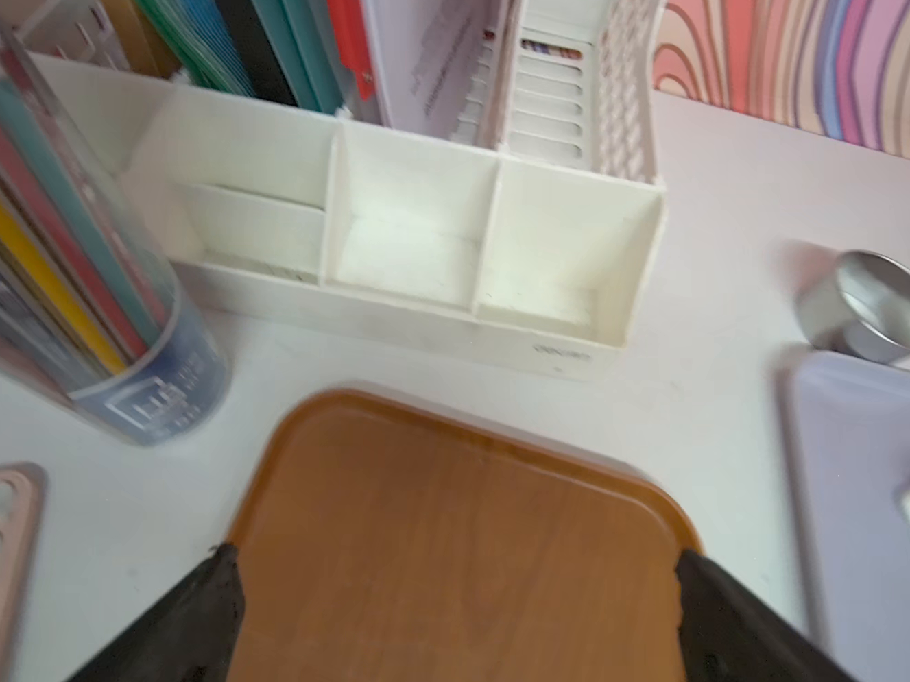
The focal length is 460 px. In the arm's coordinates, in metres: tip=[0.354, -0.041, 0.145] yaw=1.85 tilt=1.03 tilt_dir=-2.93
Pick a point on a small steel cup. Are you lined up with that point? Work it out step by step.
Small steel cup: pixel (876, 308)
Going straight down, the gripper lands at: (419, 610)
Error right in the image ≈ 0.282 m
Error up in the image ≈ 0.152 m
Image right, in the arm's axes = (cos(yaw), sin(yaw)) = (cos(1.85), sin(1.85)) = (-0.276, 0.961)
Image up, in the arm's axes = (-sin(yaw), cos(yaw)) = (-0.961, -0.276)
Move = error right * image right + error up * image up = 0.282 * (-0.276, 0.961) + 0.152 * (-0.961, -0.276) = (-0.224, 0.229) m
New position = tip + move = (0.354, -0.041) + (-0.224, 0.229) = (0.130, 0.188) m
Distance to move = sqrt((-0.224)^2 + 0.229^2) = 0.320 m
Lined up (within 0.02 m)? 0.320 >= 0.02, so no
